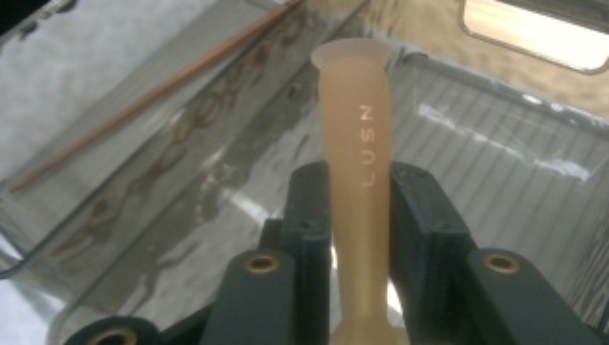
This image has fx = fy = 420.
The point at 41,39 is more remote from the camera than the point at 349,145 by 0.195 metres.
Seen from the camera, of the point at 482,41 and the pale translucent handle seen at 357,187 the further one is the point at 482,41.
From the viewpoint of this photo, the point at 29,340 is 0.238 metres away.
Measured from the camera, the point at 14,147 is 0.299 metres away.
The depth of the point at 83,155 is 0.302 metres.
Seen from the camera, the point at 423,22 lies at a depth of 0.269 metres.
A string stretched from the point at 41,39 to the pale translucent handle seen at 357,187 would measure 0.284 metres.
